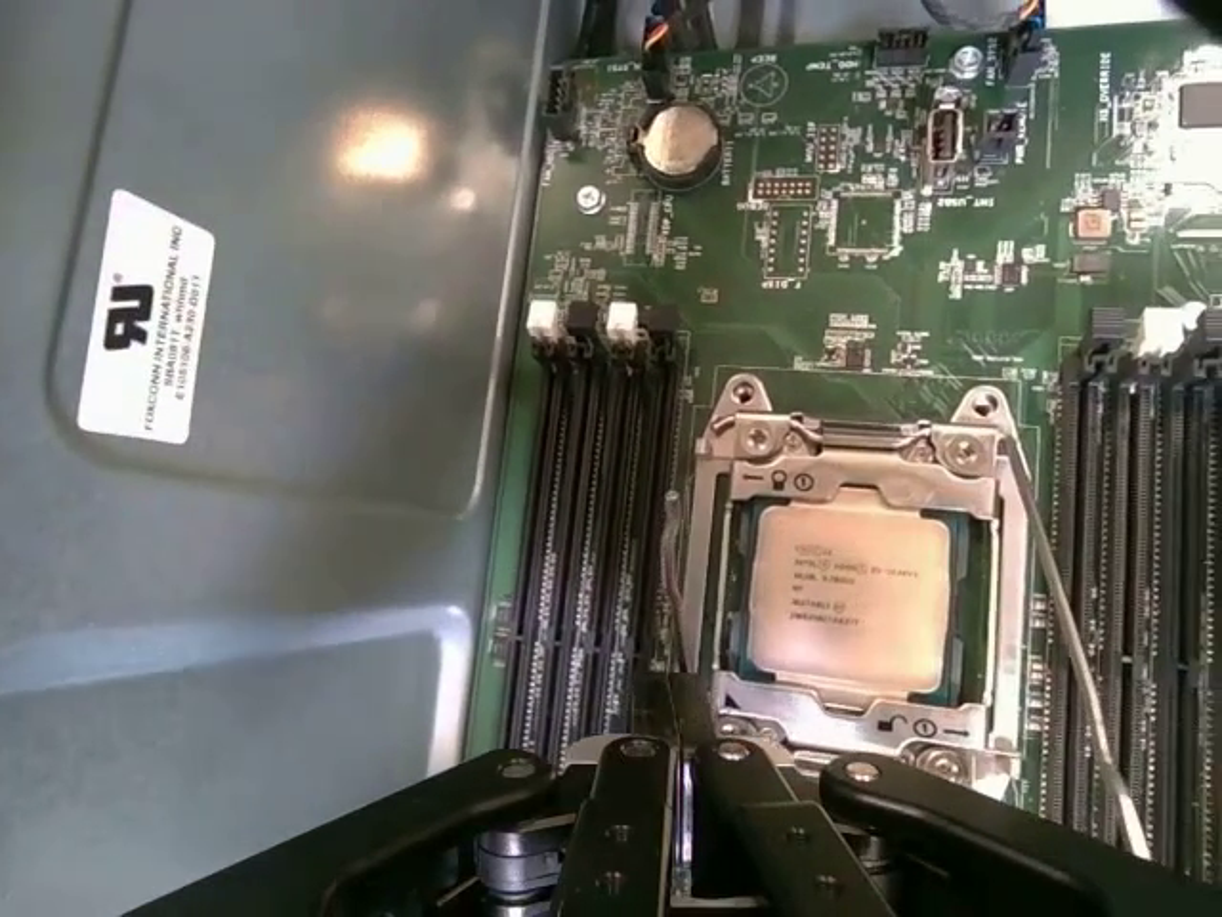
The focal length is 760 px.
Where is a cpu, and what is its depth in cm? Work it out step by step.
Position in the image: (850, 597)
Edges: (749, 585), (950, 610)
Span in pixels = sqrt((950 - 749)**2 + (610 - 585)**2) = 203 px
Actual span ~ 4.4 cm
Depth = focal length * actual span / span in pixels = 760 * 4.4 / 203 = 16.5 cm
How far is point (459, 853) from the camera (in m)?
0.098
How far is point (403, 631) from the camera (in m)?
0.171
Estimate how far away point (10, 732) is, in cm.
8.7
